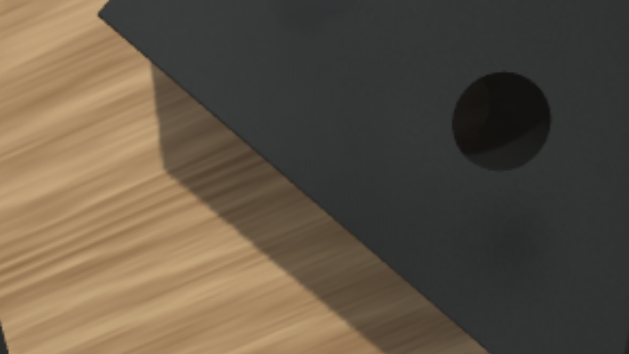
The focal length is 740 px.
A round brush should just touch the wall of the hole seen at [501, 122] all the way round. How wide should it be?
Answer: 18 millimeters
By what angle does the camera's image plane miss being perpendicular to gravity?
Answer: 10 degrees
